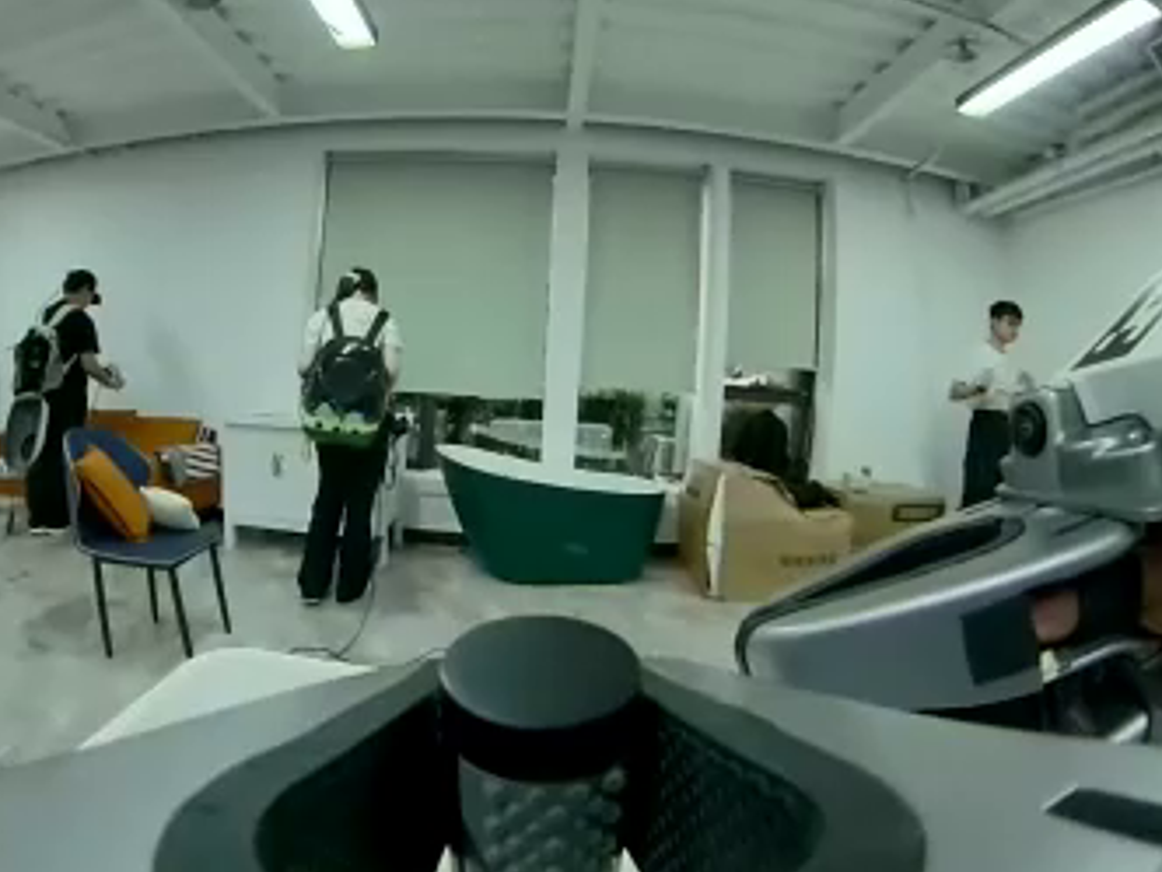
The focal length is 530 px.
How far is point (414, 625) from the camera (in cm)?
210.7
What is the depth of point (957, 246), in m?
3.06
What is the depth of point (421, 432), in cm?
342.1
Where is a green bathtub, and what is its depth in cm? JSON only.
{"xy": [537, 523], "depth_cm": 252.9}
